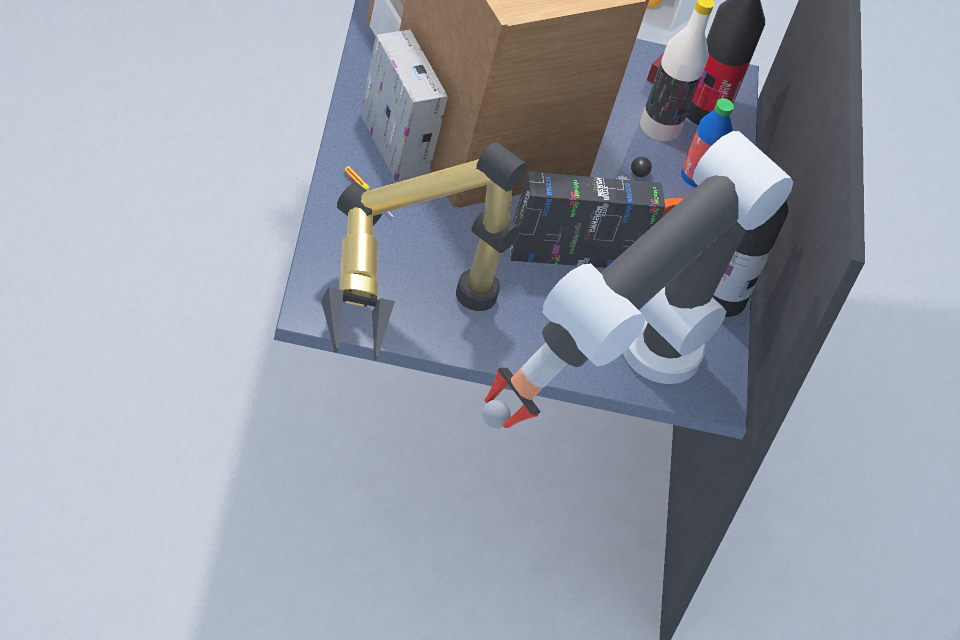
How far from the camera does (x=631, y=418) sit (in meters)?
3.984

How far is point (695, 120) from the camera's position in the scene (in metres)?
3.617

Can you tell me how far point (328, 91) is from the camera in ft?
14.480

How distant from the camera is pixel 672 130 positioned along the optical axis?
3.559m

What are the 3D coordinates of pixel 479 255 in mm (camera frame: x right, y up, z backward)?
(-1, 103, -3160)

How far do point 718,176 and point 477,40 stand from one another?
0.476 m

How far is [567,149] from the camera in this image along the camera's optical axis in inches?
133.11

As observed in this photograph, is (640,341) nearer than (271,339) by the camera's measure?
Yes

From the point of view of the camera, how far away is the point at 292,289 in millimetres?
3190

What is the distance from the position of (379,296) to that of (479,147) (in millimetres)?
299

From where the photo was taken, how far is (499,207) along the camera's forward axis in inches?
119.68

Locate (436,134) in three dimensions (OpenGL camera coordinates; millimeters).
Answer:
(-73, 312, -3334)

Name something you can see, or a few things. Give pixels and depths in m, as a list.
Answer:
- box [403, 104]: 3.284 m
- ball [641, 166]: 3.479 m

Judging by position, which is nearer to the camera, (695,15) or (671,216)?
(671,216)

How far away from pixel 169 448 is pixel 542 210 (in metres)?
0.945

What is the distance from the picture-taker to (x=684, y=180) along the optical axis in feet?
11.553

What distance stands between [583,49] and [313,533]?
1068 mm
